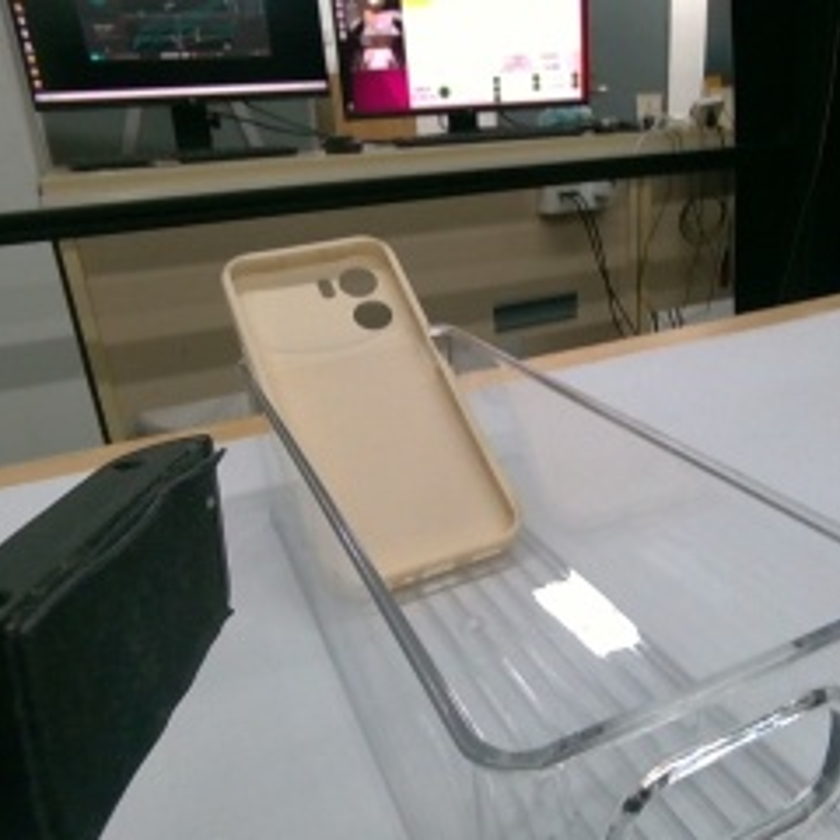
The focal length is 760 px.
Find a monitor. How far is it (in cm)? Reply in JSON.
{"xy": [456, 61], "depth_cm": 179.6}
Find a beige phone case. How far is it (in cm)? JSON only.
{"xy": [355, 379], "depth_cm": 33.0}
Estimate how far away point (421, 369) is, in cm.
33.9
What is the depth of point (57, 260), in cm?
125.6
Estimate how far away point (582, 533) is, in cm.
27.3
